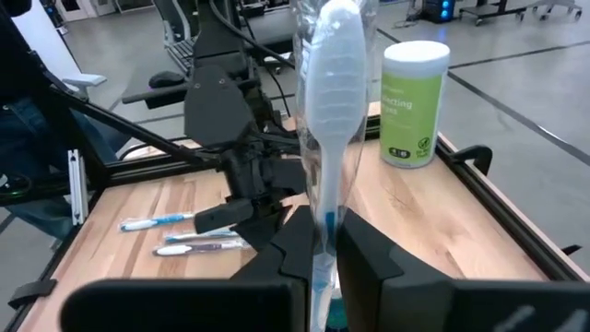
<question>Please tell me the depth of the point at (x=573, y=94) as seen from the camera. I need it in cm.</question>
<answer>240.7cm</answer>
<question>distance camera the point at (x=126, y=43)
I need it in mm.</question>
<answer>4404mm</answer>
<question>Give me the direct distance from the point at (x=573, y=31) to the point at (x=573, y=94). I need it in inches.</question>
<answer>69.7in</answer>
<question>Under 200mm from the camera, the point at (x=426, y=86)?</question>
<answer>no</answer>
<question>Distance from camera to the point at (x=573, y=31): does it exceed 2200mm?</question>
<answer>yes</answer>
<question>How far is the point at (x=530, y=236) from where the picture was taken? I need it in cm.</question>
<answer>41.2cm</answer>
